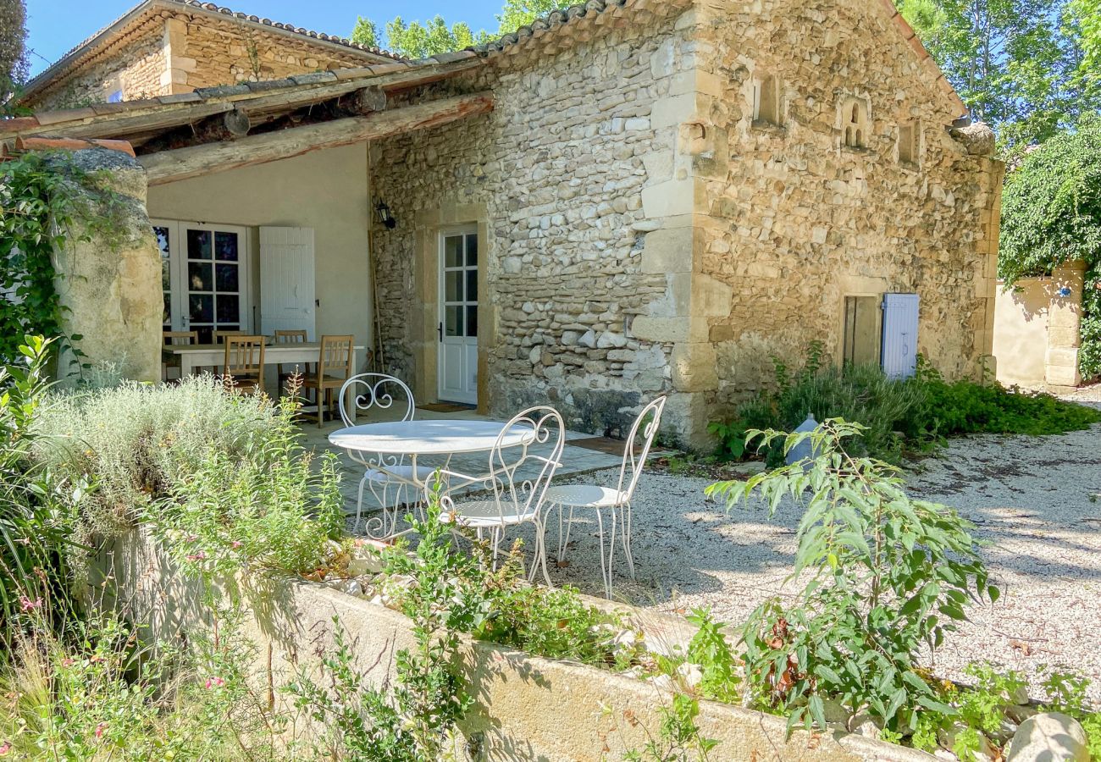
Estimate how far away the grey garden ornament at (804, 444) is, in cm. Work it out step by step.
Edges: (810, 412), (793, 463)
Physical span ~ 39.6 cm
Span in pixels = sqrt((810 - 793)**2 + (463 - 412)**2) = 54 px
Focal length ~ 800 px
Depth = focal length * physical span / span in pixels = 800 * 39.6 / 54 = 586.7 cm
